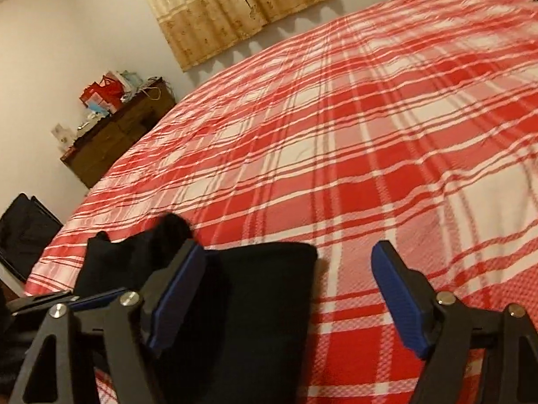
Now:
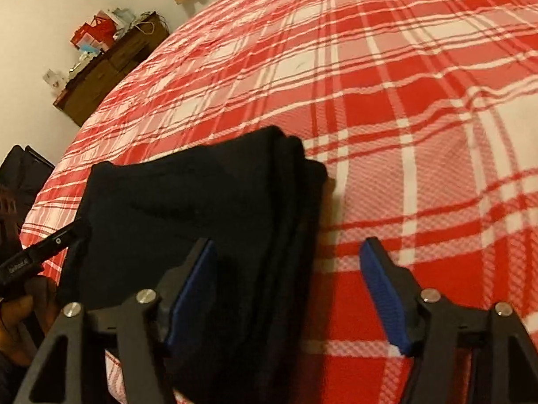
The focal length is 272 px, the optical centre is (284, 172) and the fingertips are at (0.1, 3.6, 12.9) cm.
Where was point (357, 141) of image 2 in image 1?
[349, 226]
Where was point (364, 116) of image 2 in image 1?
[355, 203]
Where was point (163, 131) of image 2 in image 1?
[177, 207]
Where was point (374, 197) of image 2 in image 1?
[362, 273]
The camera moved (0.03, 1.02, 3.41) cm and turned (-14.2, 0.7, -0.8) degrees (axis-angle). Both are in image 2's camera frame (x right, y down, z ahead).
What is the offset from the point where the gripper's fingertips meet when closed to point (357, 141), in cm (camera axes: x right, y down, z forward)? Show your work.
Match in image 1: (349, 226)
Lens distortion: too large to triangulate
Depth: about 15.6 cm
Right of the camera: about 4.4 cm
Down from the camera: about -1.8 cm
From the fingertips = (right, down, depth) - fingertips = (4.4, -1.8, 15.6) - (0.1, 3.6, 12.9) = (4.3, -5.4, 2.7) cm
Between the fingers? no
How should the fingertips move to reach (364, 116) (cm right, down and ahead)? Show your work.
Match in image 1: (355, 203)
Lens distortion: too large to triangulate
Depth: about 16.4 cm
Right of the camera: about 5.1 cm
Down from the camera: about -3.6 cm
From the fingertips = (right, down, depth) - fingertips = (5.1, -3.6, 16.4) - (0.1, 3.6, 12.9) = (5.0, -7.2, 3.5) cm
Between the fingers? no
